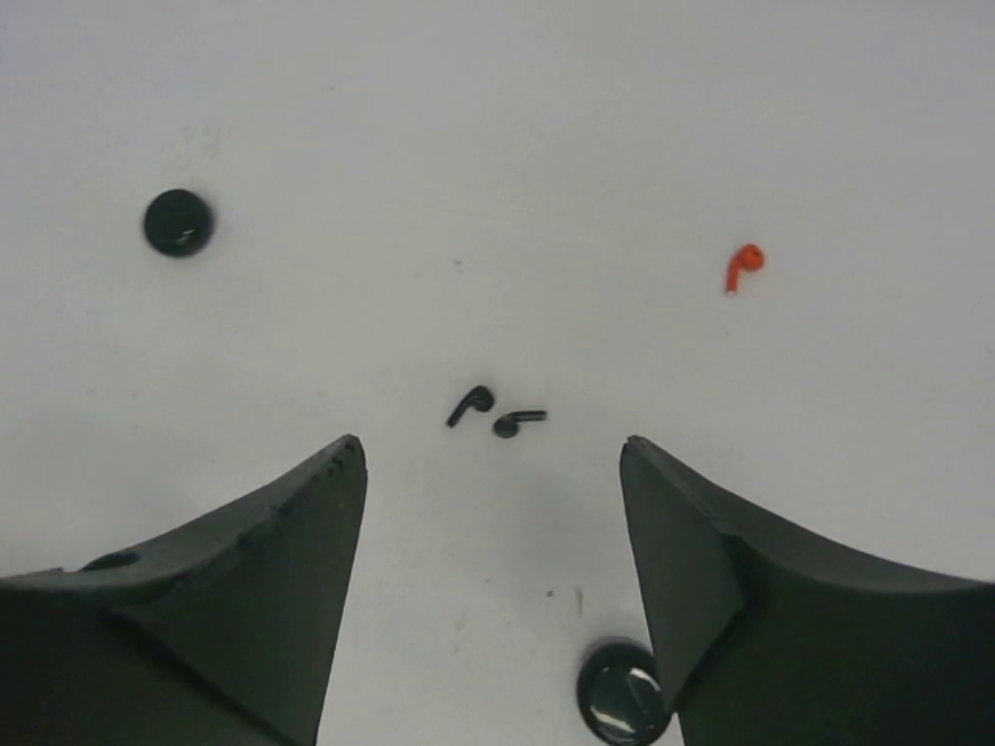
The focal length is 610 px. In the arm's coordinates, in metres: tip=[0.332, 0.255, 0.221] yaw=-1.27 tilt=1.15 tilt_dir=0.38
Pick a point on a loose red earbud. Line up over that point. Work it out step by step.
Loose red earbud: at (743, 266)
Going straight down, the gripper lands at: (558, 499)
Error right in the picture ≈ 0.112 m
Error up in the picture ≈ 0.133 m
Picture right, in the arm's axes = (cos(yaw), sin(yaw)) = (cos(-1.27), sin(-1.27)) = (0.296, -0.955)
Picture up, in the arm's axes = (-sin(yaw), cos(yaw)) = (0.955, 0.296)
Move = error right · picture right + error up · picture up = 0.112 · (0.296, -0.955) + 0.133 · (0.955, 0.296) = (0.160, -0.068) m
New position = tip + move = (0.332, 0.255) + (0.160, -0.068) = (0.492, 0.187) m
Length of the move = √(0.160² + (-0.068)²) = 0.174 m
Lined up to begin with (within 0.02 m)? 0.174 ≥ 0.02, so no
